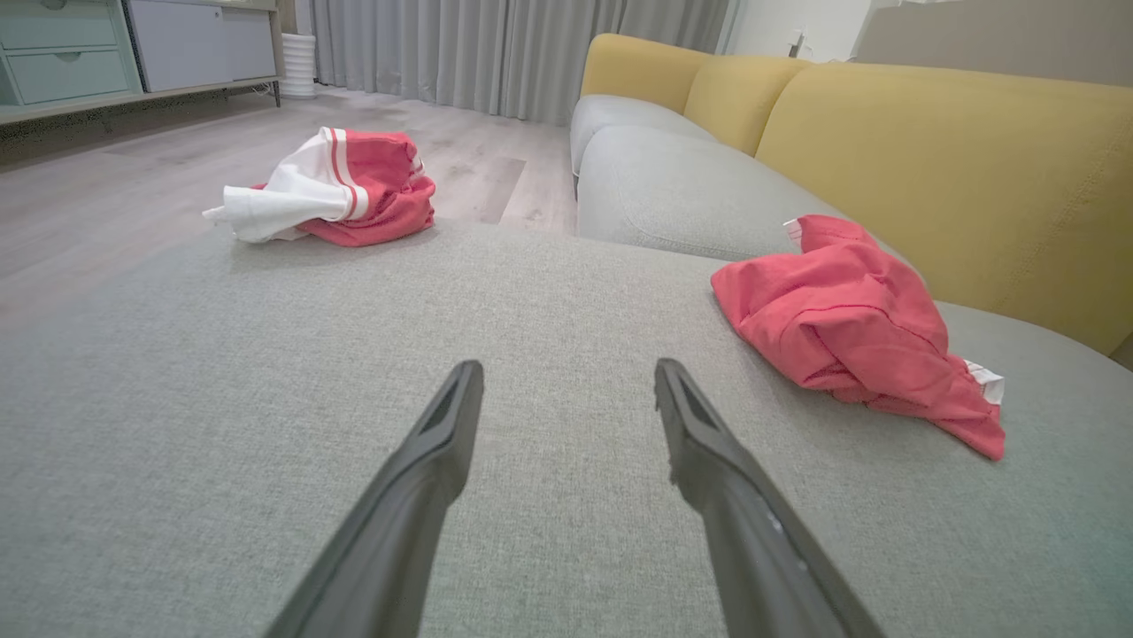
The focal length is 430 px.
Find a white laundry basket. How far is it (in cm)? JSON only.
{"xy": [296, 85], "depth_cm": 263.9}
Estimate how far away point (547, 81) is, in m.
3.321
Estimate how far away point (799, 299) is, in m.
0.273
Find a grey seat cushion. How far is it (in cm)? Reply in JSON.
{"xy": [214, 392], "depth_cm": 21.6}
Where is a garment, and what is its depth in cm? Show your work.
Position in the image: (832, 308)
Endpoints: (769, 256), (1003, 451)
Apparent size = sqrt((1003 - 769)^2 + (451 - 256)^2) = 305 px
Physical size ≈ 19.1 cm
Distance from the camera = focal length * physical size / apparent size = 430 * 19.1 / 305 = 26.9 cm
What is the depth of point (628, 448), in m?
0.227
